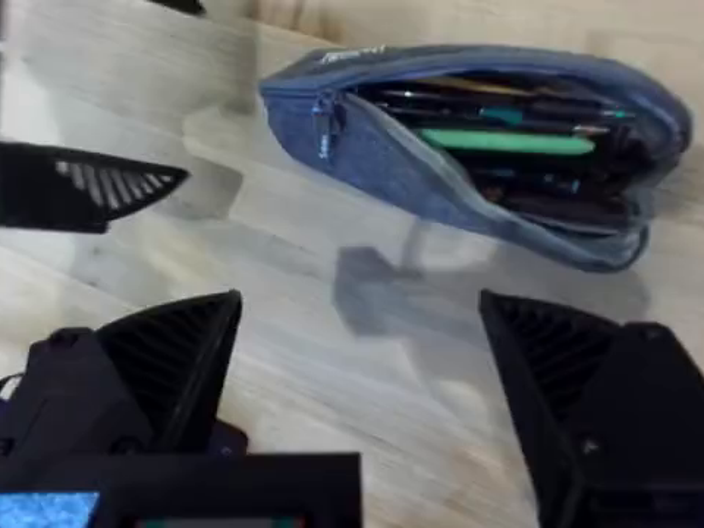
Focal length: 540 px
The light wooden table near <319, 310> lies at a distance from the grey-blue bag near <376, 140> of about 14.3 centimeters.
The spot at <644, 172> lies at a distance from the spot at <443, 453> of about 21.9 centimeters.
The spot at <396, 407> lies at a distance from the spot at <622, 49> of about 26.5 centimeters.
The spot at <178, 60> lies at a distance from the spot at <250, 107> of about 6.6 centimeters.
